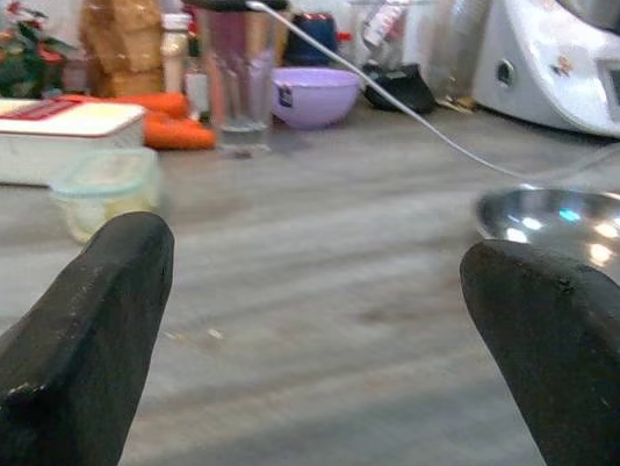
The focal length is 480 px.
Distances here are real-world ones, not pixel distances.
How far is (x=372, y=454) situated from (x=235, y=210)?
242 millimetres

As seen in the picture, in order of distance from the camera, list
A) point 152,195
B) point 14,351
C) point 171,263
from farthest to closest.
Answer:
point 152,195 > point 171,263 > point 14,351

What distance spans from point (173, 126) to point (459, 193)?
1.037 ft

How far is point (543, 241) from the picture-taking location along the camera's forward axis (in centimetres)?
33.4

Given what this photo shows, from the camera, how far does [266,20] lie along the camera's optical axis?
41.4 centimetres

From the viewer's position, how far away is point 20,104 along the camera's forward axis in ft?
1.49

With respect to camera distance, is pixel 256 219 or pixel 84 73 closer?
pixel 256 219

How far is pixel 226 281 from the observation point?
0.966 feet

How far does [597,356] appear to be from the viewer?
69 mm

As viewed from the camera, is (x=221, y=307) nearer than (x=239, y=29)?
Yes

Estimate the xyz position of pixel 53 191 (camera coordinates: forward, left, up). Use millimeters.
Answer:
(311, 175, 28)

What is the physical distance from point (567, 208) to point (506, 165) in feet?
0.56

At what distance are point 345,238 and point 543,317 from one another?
270 mm

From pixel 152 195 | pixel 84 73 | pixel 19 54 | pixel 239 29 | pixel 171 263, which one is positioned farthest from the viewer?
pixel 84 73

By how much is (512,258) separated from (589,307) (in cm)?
2.2

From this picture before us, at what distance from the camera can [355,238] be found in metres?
0.35

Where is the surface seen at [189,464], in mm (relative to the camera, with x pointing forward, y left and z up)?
(182, 47, -89)

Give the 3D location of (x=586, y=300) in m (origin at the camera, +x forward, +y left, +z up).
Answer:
(0.073, -0.042, -0.010)

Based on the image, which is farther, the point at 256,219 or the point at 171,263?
the point at 256,219

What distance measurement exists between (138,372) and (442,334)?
0.678 feet

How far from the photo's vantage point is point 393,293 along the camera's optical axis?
11.38 inches

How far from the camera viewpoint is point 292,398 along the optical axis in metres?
0.21

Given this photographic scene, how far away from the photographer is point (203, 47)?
0.46m
